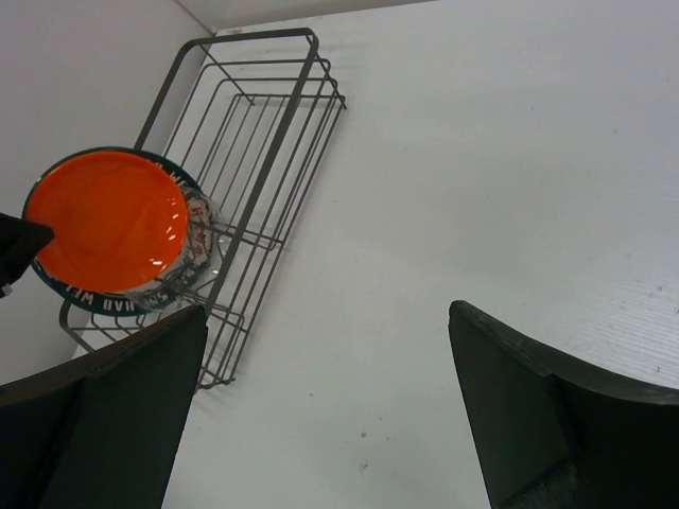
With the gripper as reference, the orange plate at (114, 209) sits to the left.
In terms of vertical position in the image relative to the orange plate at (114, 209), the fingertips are further down.
